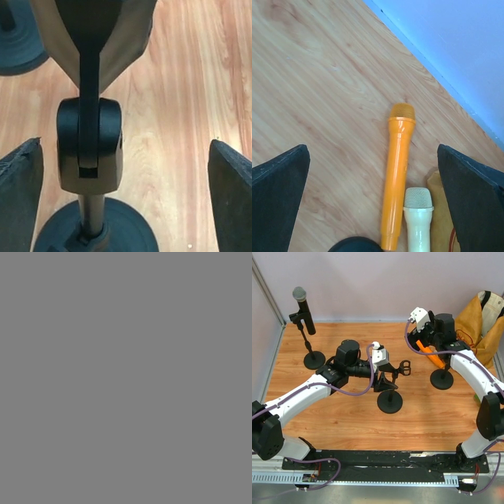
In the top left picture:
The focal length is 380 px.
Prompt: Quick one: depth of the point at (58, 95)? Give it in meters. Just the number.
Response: 0.428

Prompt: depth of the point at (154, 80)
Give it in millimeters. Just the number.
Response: 439

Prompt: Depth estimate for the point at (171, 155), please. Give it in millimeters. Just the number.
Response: 402

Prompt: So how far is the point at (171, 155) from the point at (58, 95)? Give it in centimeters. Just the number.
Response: 14.2

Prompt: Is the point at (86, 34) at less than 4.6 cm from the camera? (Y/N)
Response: N

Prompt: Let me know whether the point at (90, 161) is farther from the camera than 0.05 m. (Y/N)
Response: Y

